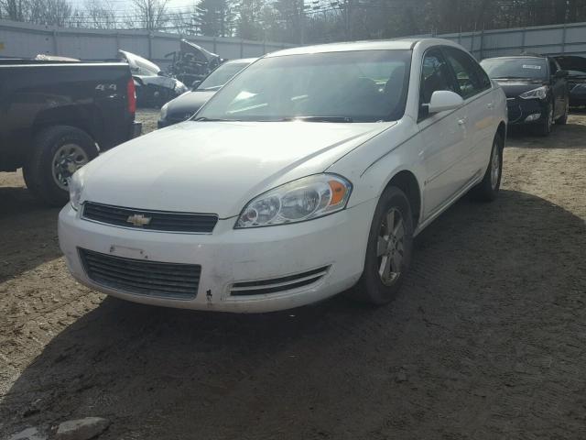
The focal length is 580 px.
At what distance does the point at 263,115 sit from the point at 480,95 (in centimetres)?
244

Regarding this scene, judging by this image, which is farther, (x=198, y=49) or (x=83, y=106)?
(x=198, y=49)

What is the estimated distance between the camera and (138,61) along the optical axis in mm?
19250

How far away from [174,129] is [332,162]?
64.7 inches

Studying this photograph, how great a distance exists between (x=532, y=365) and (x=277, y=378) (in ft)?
4.19

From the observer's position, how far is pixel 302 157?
3232 mm

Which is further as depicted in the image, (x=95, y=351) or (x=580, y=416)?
(x=95, y=351)

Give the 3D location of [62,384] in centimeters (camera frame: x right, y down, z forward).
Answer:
(-113, 80, 284)

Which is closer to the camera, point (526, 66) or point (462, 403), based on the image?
point (462, 403)

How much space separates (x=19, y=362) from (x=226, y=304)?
1178 millimetres

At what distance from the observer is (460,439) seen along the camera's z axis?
236 cm

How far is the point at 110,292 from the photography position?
318 cm

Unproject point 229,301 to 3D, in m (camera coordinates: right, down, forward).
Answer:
(-0.32, 0.41, 2.92)

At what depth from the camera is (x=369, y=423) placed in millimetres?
2475

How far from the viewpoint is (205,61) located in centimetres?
2291

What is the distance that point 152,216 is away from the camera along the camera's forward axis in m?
3.00

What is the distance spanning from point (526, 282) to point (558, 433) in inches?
68.3

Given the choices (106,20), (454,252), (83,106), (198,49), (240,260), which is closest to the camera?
(240,260)

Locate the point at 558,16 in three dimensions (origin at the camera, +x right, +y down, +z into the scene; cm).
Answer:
(1779, -1356, 3884)

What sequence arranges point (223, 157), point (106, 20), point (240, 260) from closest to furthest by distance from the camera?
point (240, 260)
point (223, 157)
point (106, 20)

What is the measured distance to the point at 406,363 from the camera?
2959 millimetres

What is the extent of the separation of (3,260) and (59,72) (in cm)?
242

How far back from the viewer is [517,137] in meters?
11.2
